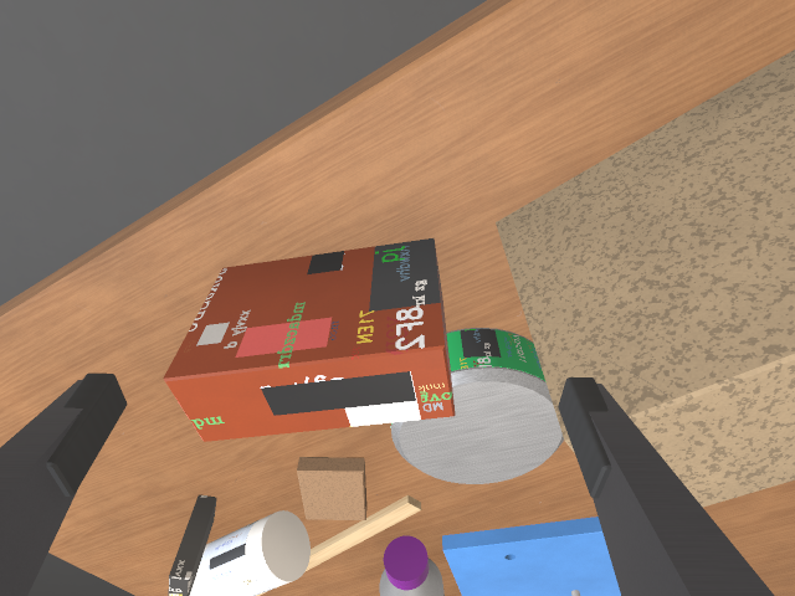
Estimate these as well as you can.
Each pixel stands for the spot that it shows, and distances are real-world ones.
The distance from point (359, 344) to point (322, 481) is 17.1 centimeters.
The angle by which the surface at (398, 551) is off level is 90°.
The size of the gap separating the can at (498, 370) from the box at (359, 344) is 1.6 centimeters.
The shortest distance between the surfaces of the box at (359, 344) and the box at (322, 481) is 10.5 centimeters.
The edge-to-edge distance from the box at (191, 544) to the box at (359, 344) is 15.8 centimeters.
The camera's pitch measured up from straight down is 37°.
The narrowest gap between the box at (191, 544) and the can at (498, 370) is 15.3 centimeters.
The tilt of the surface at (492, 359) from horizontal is 90°.
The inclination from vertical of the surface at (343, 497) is 90°.
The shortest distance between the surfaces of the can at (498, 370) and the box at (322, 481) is 4.6 centimeters.
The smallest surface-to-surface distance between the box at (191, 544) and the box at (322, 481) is 6.0 centimeters.
